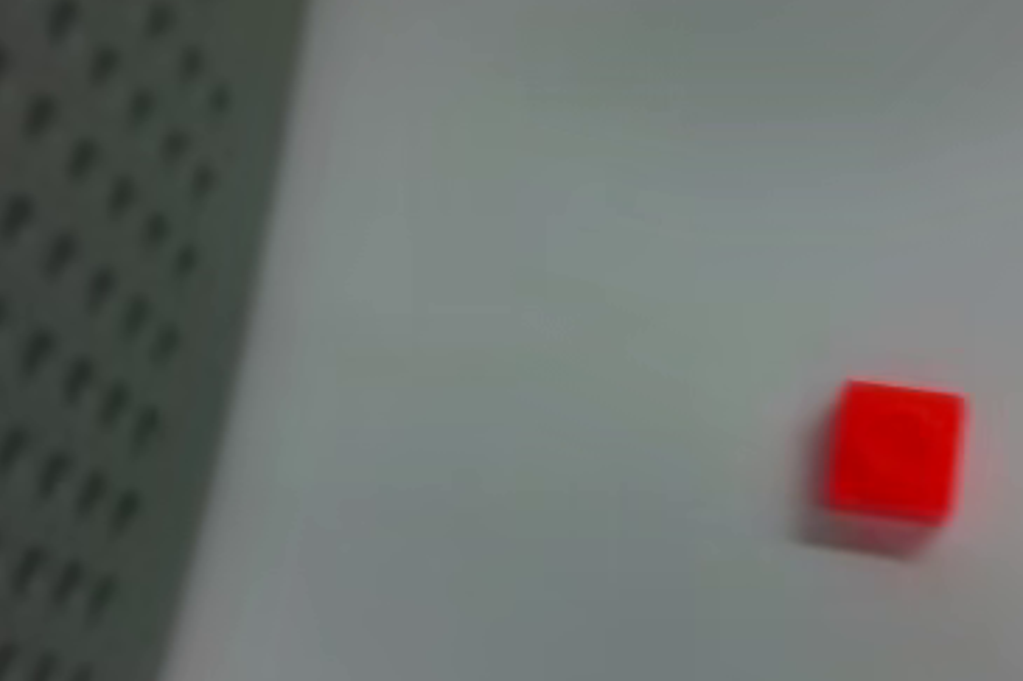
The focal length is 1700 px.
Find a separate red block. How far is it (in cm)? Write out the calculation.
Pixel: (892, 438)
Edges: (883, 518), (902, 387)
Span in pixels = sqrt((902 - 883)**2 + (518 - 387)**2) = 132 px
Actual span ~ 1.7 cm
Distance = focal length * actual span / span in pixels = 1700 * 1.7 / 132 = 21.9 cm
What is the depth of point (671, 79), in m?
0.240
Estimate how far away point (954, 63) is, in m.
0.235
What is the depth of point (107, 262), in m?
0.181
